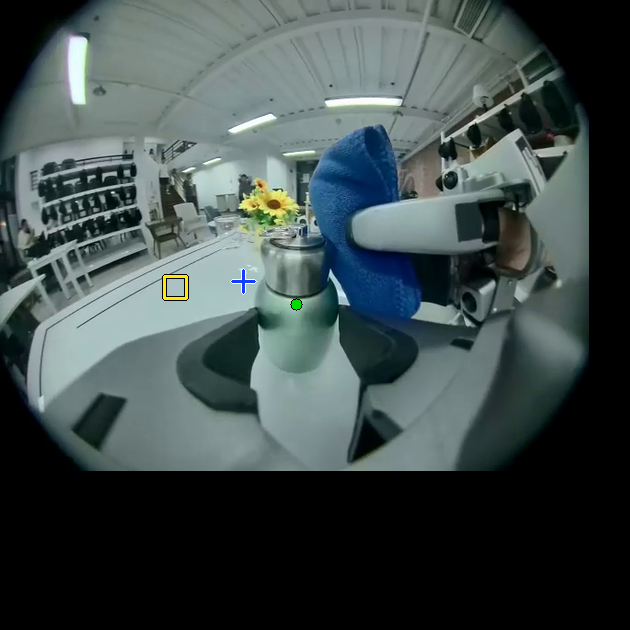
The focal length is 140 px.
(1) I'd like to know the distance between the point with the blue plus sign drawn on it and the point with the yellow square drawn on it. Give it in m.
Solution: Approx. 0.147 metres.
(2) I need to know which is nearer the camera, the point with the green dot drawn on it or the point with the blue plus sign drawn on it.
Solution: The point with the green dot drawn on it.
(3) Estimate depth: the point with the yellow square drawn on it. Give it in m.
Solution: Approx. 0.222 metres.
